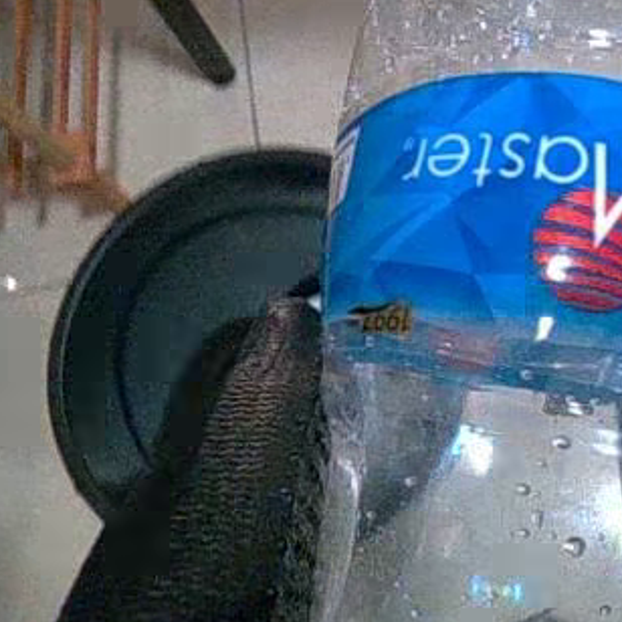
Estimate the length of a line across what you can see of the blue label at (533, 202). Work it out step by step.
Real span ≈ 2.4 cm
Endpoints: (518, 337), (549, 73)
Span in the image = √((549 − 518)² + (337 − 73)²) = 266 px
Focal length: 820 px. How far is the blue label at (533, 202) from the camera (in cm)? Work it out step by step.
Depth = focal length × real span / span in the image = 820 × 2.4 / 266 = 7.4 cm
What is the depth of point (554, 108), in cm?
7.2
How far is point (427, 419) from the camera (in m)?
0.071
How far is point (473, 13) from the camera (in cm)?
8.1
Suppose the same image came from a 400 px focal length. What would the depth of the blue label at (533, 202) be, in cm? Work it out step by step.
Depth = focal length × real span / span in the image = 400 × 2.4 / 266 = 3.6 cm
